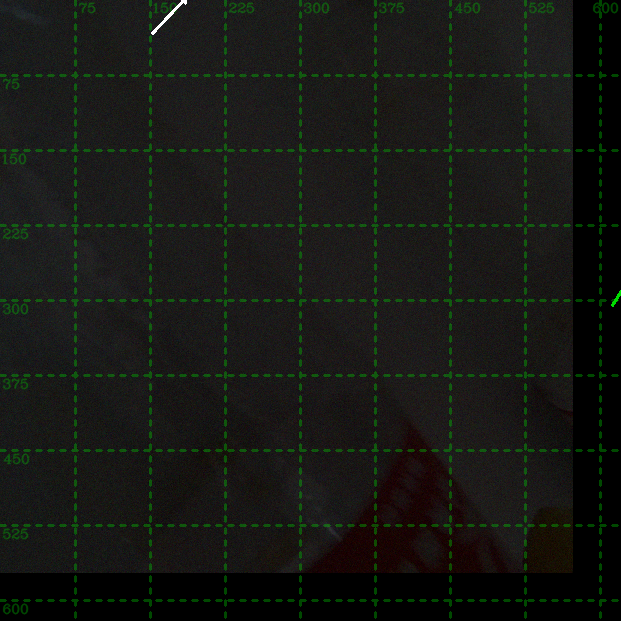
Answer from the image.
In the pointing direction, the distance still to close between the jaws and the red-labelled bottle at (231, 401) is 1.9 in.
